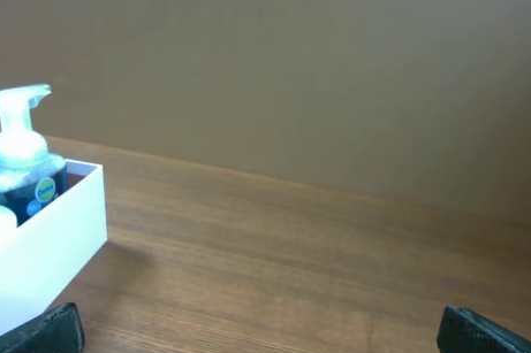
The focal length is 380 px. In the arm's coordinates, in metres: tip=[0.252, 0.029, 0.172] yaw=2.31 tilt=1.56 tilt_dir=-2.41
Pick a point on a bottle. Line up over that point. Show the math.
Bottle: pixel (22, 179)
Spot straight below the gripper: below the picture
Gap right in the picture ≈ -0.202 m
Gap up in the picture ≈ 0.214 m
Picture right, in the arm's axes = (cos(yaw), sin(yaw)) = (cos(2.31), sin(2.31)) = (-0.674, 0.739)
Picture up, in the arm's axes = (-sin(yaw), cos(yaw)) = (-0.739, -0.674)
Move = gap right × picture right + gap up × picture up = -0.202 × (-0.674, 0.739) + 0.214 × (-0.739, -0.674) = (-0.022, -0.294) m
Goal = tip + move = (0.252, 0.029) + (-0.022, -0.294) = (0.230, -0.265) m
Length of the move = √((-0.022)² + (-0.294)²) = 0.295 m
Lined up to begin with (within 0.02 m)? 0.295 ≥ 0.02, so no
